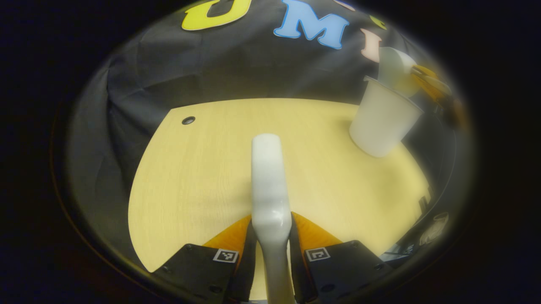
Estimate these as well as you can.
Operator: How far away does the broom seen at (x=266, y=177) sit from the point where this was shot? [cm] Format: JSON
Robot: {"answer_cm": 12.9}
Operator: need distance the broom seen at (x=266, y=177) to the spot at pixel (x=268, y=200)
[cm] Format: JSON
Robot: {"answer_cm": 2.6}
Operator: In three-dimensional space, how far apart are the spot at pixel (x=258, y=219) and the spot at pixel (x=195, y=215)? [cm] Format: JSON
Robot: {"answer_cm": 21.8}
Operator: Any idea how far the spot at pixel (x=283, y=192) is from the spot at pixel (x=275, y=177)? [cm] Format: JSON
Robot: {"answer_cm": 1.8}
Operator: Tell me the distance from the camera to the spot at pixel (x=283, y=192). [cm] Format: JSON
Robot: {"answer_cm": 12.3}
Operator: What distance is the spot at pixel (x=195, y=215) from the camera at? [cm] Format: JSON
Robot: {"answer_cm": 23.7}
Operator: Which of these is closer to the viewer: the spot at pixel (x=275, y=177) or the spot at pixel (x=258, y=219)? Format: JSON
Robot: {"answer": "spot at pixel (x=258, y=219)"}
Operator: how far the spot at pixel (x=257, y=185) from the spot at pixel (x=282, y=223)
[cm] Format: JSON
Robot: {"answer_cm": 4.8}
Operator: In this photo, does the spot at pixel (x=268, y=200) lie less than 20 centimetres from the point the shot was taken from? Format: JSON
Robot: {"answer": true}
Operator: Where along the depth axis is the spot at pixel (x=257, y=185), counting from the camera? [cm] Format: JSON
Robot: {"answer_cm": 12.6}
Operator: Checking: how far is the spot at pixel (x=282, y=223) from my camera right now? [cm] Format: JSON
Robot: {"answer_cm": 10.5}
